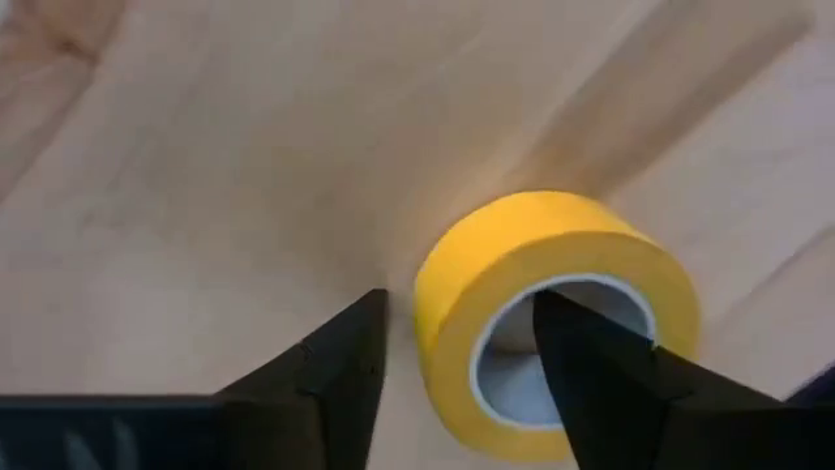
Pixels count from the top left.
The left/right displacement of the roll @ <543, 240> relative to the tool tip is 1.4 centimeters right.
